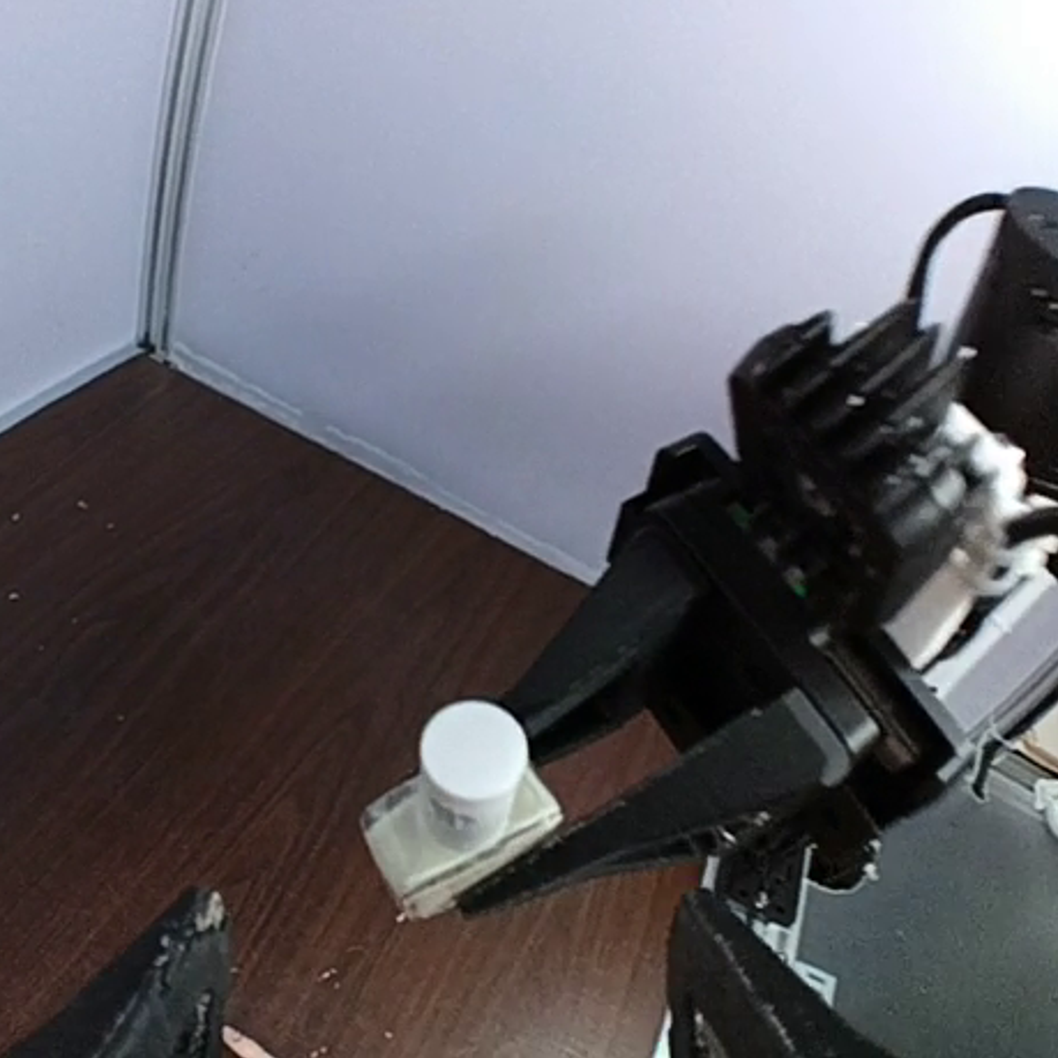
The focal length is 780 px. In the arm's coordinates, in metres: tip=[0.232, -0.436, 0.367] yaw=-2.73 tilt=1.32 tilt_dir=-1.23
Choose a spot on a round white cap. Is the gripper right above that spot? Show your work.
Round white cap: at (475, 747)
Spot straight below the gripper: below the image
Offset right in the image ≈ 0.002 m
Offset up in the image ≈ 0.027 m
Image right, in the arm's axes = (cos(yaw), sin(yaw)) = (cos(-2.73), sin(-2.73)) = (-0.916, -0.400)
Image up, in the arm's axes = (-sin(yaw), cos(yaw)) = (0.400, -0.916)
Move = offset right × image right + offset up × image up = 0.002 × (-0.916, -0.400) + 0.027 × (0.400, -0.916) = (0.009, -0.026) m
New position = tip + move = (0.232, -0.436) + (0.009, -0.026) = (0.241, -0.462) m
Length of the move = √(0.009² + (-0.026)²) = 0.028 m
Lined up (within 0.02 m)? 0.028 ≥ 0.02, so no
